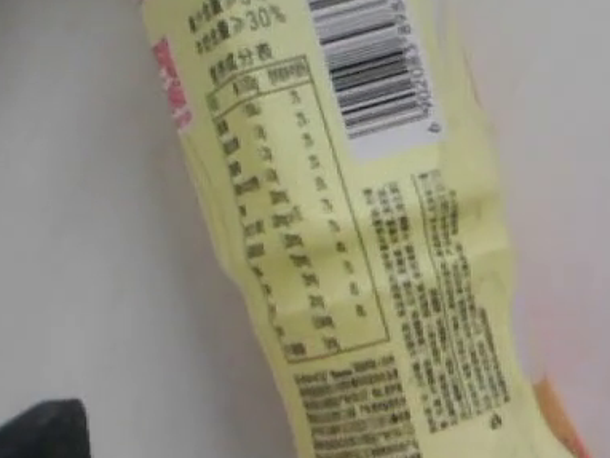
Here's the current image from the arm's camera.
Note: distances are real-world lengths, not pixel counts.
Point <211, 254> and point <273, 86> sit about 0.08 meters from each other.
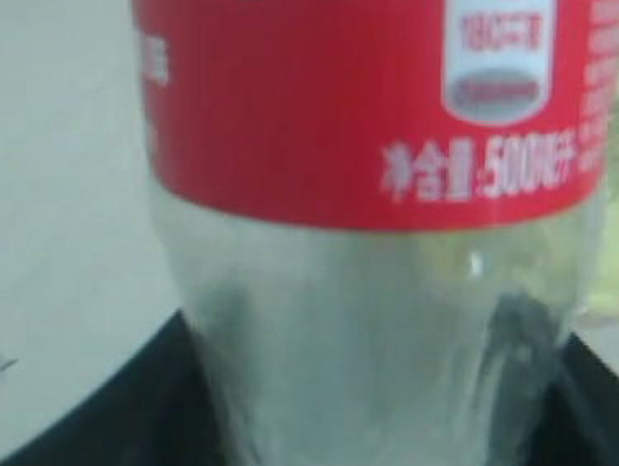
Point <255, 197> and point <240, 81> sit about 0.01 meters from each other.
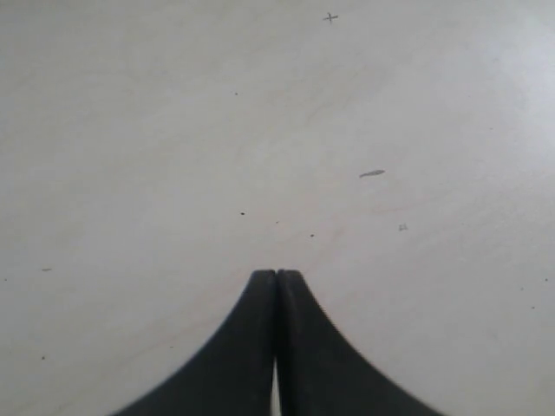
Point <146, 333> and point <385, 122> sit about 0.17 meters from each other.
